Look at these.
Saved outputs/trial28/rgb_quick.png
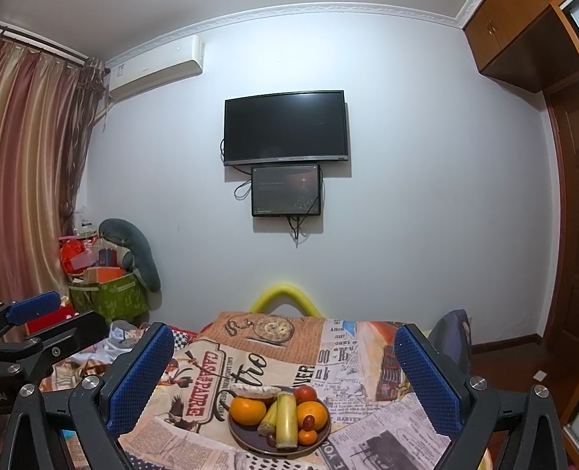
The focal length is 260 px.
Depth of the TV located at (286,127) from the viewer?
about 143 centimetres

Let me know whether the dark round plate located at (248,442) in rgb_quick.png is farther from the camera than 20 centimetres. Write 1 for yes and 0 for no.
1

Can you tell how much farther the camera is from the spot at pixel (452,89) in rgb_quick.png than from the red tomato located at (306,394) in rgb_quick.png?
about 87 centimetres

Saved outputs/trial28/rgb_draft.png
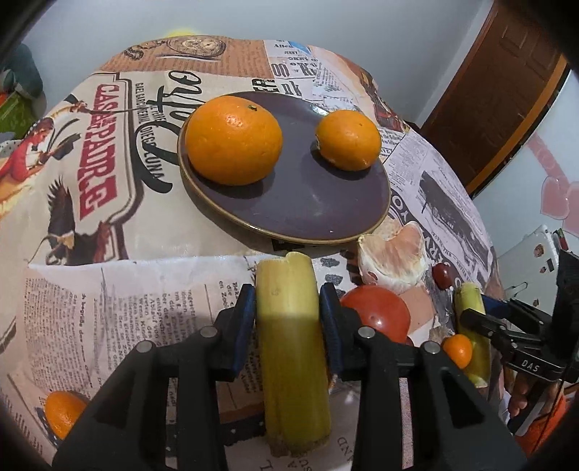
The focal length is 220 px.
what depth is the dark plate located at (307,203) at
about 17 centimetres

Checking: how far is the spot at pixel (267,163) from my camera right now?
about 14 centimetres

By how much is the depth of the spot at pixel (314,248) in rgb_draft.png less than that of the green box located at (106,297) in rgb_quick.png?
112 centimetres

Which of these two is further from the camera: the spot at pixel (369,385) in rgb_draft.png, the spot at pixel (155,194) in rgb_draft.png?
the spot at pixel (155,194) in rgb_draft.png

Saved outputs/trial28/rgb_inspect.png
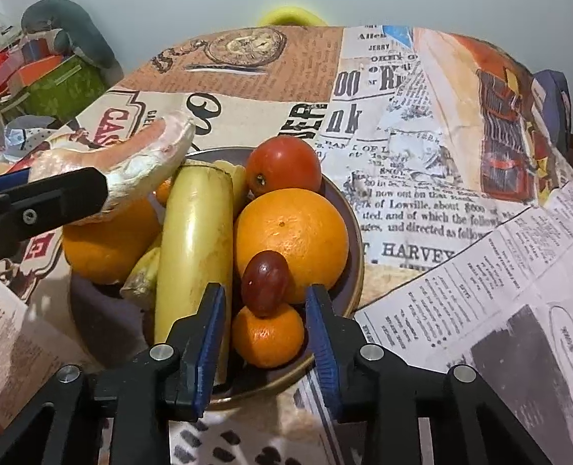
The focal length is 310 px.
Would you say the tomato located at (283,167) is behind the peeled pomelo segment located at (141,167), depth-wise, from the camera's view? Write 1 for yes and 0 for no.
1

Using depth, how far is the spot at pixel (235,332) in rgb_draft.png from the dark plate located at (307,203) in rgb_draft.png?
about 12 centimetres

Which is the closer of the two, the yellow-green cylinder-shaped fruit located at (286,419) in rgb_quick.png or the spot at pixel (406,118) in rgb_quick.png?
the yellow-green cylinder-shaped fruit located at (286,419) in rgb_quick.png

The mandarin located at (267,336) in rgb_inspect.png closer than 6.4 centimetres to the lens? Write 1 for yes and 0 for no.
0

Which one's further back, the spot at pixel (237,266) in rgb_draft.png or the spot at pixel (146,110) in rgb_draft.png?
the spot at pixel (146,110) in rgb_draft.png

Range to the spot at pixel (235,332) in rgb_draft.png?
about 8 centimetres

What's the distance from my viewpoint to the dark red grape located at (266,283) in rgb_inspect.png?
about 13 centimetres

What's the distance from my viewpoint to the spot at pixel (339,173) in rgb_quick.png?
about 147 centimetres

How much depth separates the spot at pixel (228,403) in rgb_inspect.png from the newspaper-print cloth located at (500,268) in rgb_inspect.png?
about 3 centimetres

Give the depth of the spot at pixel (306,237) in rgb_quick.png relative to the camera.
about 153 centimetres

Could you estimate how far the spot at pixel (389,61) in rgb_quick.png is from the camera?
about 136 centimetres

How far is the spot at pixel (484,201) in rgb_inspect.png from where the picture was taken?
about 20 centimetres

